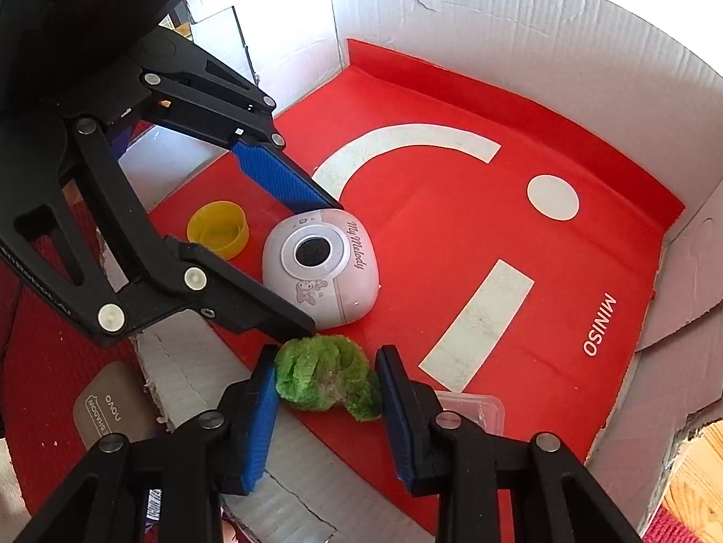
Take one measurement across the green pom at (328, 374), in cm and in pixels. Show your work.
True size ~ 2.5 cm
Endpoints: (328, 335), (328, 409)
Size in pixels = 409 - 335 = 74 px
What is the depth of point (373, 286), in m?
0.125
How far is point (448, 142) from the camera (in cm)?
18.2
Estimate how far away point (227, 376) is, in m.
0.118
